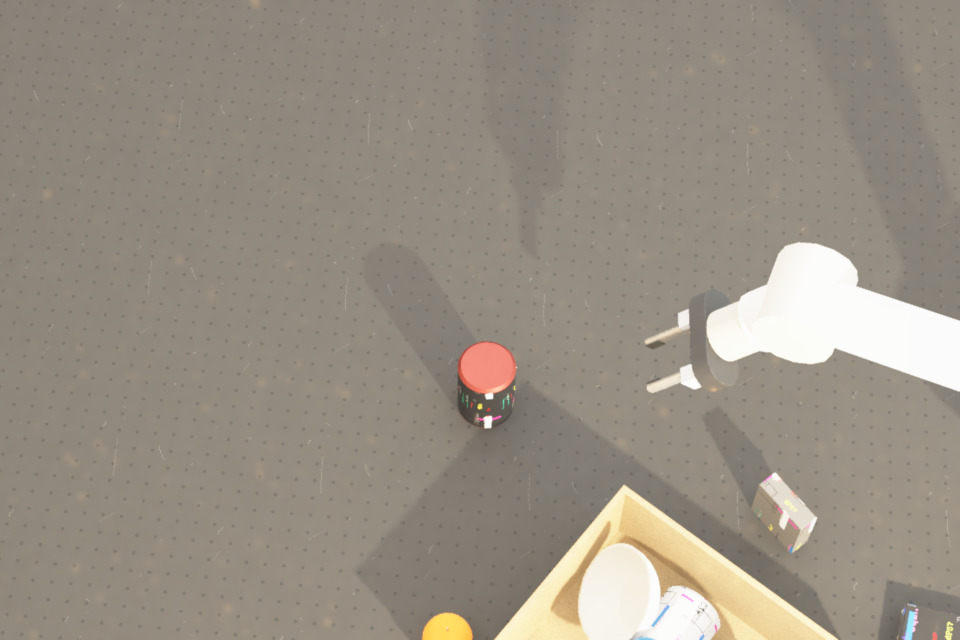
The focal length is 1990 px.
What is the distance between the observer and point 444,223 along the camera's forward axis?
274.3cm

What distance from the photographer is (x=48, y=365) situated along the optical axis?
103.59 inches

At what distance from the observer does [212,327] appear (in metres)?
2.661

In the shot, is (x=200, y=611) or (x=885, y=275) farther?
(x=885, y=275)

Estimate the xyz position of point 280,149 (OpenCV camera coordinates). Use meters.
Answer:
(-0.280, -0.239, 2.797)

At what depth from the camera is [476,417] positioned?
101.12 inches

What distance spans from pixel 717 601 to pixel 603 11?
0.921 m

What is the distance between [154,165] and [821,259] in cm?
98.9

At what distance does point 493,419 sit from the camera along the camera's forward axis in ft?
8.438

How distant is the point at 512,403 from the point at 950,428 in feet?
1.884

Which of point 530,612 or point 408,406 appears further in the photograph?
point 408,406

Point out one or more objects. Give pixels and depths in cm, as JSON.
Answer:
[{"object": "can", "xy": [486, 384], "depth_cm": 250.3}]

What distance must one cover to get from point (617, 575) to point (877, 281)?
23.02 inches

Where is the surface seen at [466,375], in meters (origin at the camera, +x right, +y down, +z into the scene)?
(-0.017, 0.070, 2.509)

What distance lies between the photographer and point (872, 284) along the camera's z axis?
2.706m

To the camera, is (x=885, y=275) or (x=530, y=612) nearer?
(x=530, y=612)

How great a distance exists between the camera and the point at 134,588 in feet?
8.154

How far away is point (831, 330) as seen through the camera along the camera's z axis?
226.8 centimetres
